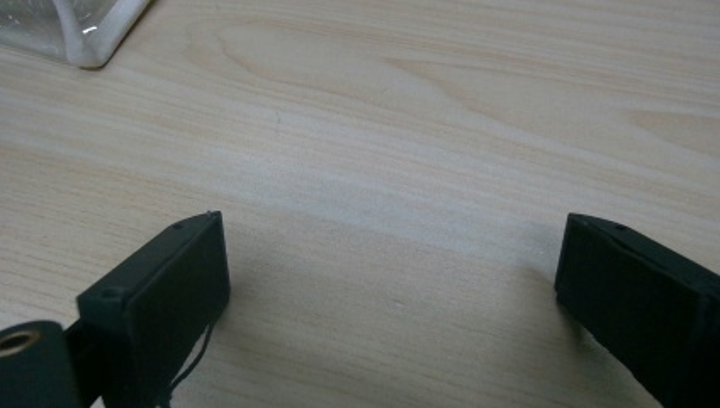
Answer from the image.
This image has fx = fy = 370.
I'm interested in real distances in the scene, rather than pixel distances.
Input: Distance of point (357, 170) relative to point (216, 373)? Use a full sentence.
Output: The 3D distance between point (216, 373) and point (357, 170) comes to 6.9 cm.
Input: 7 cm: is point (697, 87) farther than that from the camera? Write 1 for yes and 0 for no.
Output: 1
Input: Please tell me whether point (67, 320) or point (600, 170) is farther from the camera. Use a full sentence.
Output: In this photo, of point (67, 320) and point (600, 170), the more distant one is point (600, 170).
